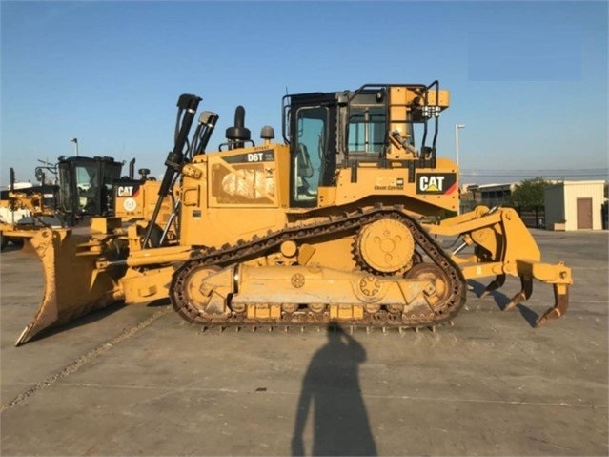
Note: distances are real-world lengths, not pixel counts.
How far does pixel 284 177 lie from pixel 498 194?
59224mm

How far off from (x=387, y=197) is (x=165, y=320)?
4.12 m

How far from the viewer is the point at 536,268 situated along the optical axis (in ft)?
22.0

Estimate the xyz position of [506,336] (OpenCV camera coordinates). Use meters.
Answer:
(2.91, 1.55, 6.85)

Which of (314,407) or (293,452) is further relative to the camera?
(314,407)

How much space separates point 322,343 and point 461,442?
276cm

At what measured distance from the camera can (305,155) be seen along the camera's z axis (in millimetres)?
7590

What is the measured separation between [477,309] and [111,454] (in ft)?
22.0

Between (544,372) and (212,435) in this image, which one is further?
(544,372)

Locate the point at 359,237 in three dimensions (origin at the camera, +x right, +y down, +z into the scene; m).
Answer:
(0.80, 0.12, 6.89)

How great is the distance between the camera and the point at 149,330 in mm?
7234

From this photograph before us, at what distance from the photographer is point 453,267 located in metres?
6.85

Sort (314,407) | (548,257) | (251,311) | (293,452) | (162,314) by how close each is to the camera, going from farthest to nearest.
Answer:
(548,257) > (162,314) > (251,311) > (314,407) > (293,452)

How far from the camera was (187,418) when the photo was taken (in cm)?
427

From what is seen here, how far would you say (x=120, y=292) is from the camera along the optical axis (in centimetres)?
826

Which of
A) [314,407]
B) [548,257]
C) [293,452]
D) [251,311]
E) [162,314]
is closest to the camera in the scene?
[293,452]

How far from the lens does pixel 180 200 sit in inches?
320

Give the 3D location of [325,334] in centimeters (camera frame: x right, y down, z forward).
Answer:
(30, 152, 681)

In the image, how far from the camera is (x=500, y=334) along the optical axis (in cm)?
695

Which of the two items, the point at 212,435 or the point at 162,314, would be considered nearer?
the point at 212,435

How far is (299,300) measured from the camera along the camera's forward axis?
22.3ft

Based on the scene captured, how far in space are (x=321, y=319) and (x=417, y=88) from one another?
12.7 ft

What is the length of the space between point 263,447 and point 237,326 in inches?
133
